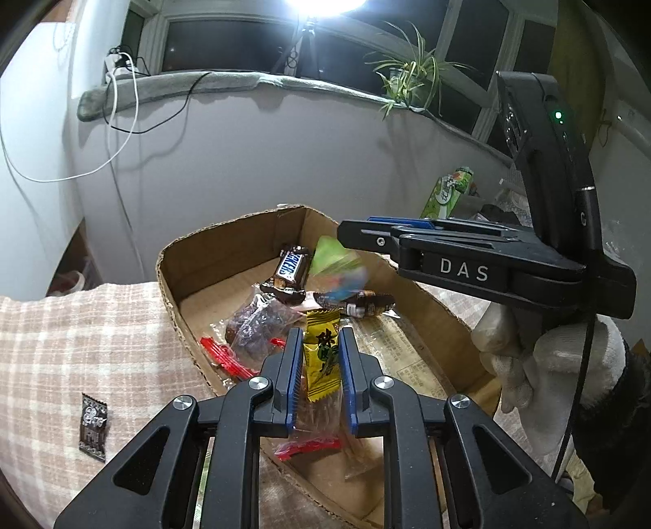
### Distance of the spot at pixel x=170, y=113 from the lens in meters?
Depth: 0.38 m.

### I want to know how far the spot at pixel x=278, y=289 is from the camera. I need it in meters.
It's about 0.22 m away.

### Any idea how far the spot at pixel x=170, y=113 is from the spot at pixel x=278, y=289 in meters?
approx 0.48 m

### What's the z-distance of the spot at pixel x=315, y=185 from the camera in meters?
The spot at pixel x=315, y=185 sits about 0.65 m away.

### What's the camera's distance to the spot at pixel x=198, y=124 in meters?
0.43 m or so.

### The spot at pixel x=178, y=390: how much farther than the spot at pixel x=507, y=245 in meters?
Around 0.08 m, I think.

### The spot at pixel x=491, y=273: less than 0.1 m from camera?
yes

